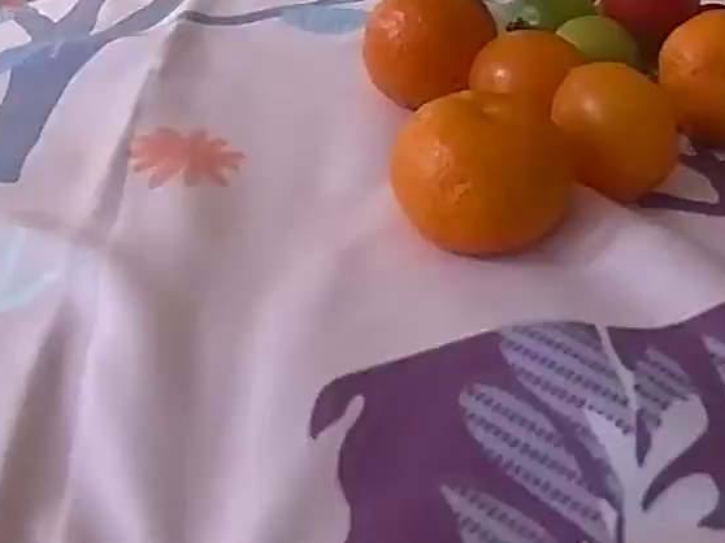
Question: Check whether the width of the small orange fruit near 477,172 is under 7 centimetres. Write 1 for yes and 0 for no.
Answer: 1

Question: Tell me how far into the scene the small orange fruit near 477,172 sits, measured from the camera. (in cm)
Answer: 20.7

